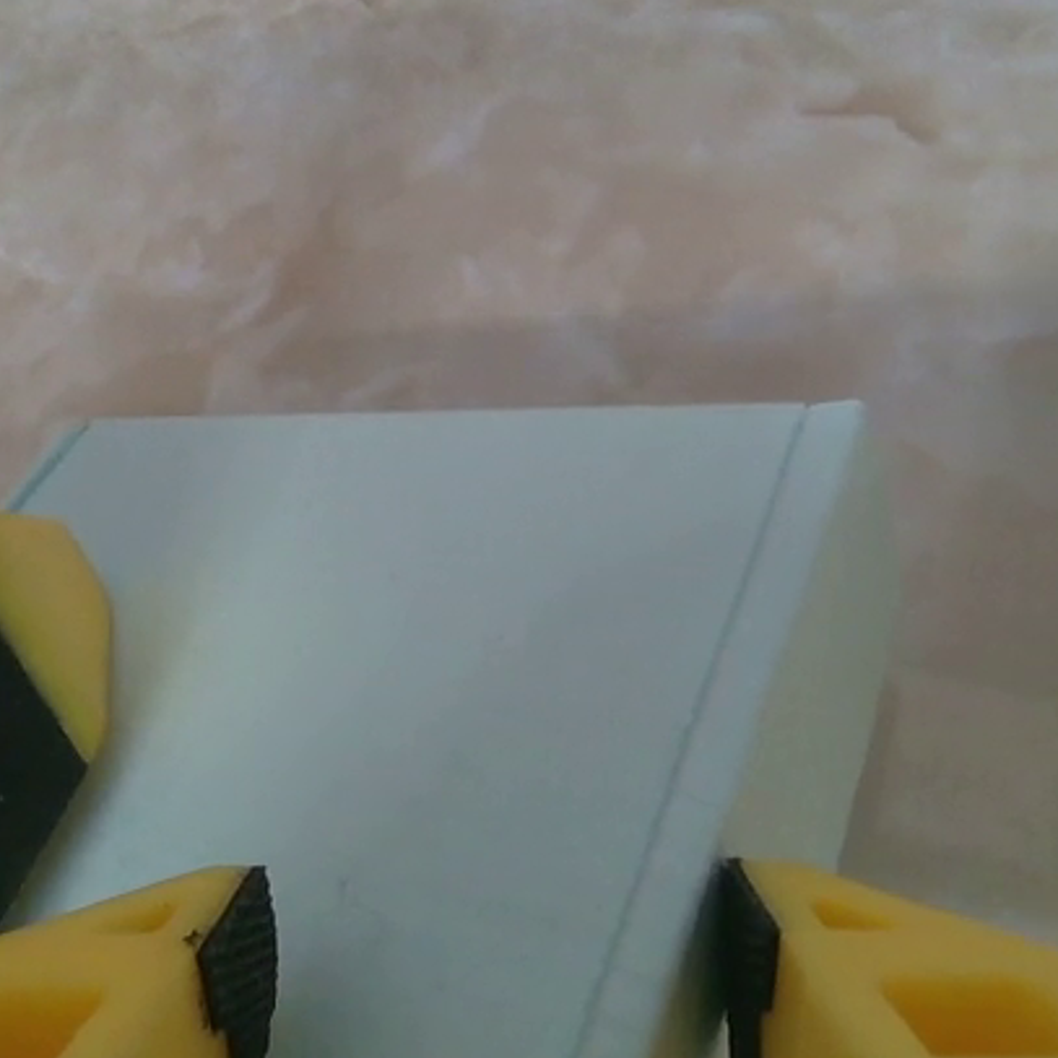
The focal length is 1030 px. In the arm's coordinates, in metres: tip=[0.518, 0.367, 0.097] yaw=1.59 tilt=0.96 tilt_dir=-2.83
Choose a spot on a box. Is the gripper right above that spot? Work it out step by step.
Box: pixel (432, 677)
Going straight down, the gripper lands at: (497, 918)
Offset right in the image ≈ -0.008 m
Offset up in the image ≈ 0.026 m
Image right, in the arm's axes = (cos(yaw), sin(yaw)) = (cos(1.59), sin(1.59)) = (-0.019, 1.000)
Image up, in the arm's axes = (-sin(yaw), cos(yaw)) = (-1.000, -0.019)
Move = offset right · image right + offset up · image up = -0.008 · (-0.019, 1.000) + 0.026 · (-1.000, -0.019) = (-0.026, -0.008) m
Target = tip + move = (0.518, 0.367) + (-0.026, -0.008) = (0.492, 0.359) m
Length of the move = √((-0.026)² + (-0.008)²) = 0.027 m
Lined up (within 0.02 m)? 0.027 ≥ 0.02, so no
